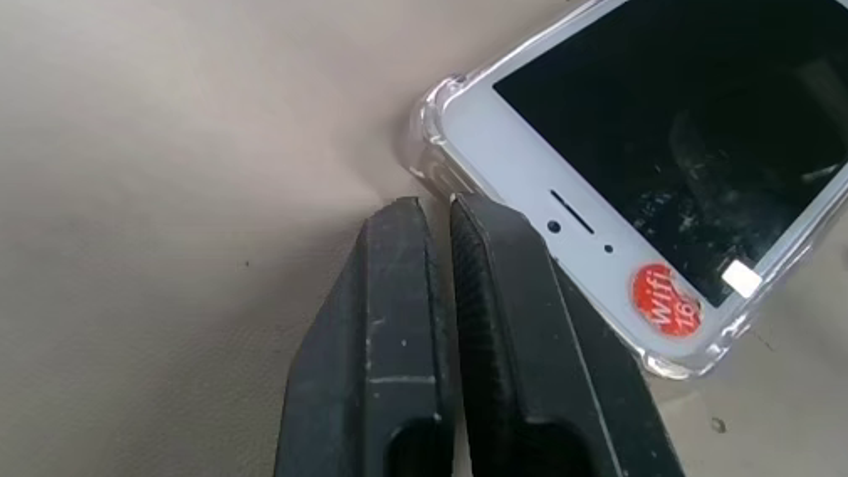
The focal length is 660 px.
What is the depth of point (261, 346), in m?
0.092
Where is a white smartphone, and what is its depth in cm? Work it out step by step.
Location: (679, 133)
Edge pixels: (600, 0), (820, 226)
Size in pixels = √((820 - 600)² + (226 - 0)²) = 315 px
True size ≈ 5.6 cm
Depth = focal length × true size / size in pixels = 660 × 5.6 / 315 = 11.7 cm
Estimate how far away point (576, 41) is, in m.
0.121
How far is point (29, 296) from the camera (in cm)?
9.0
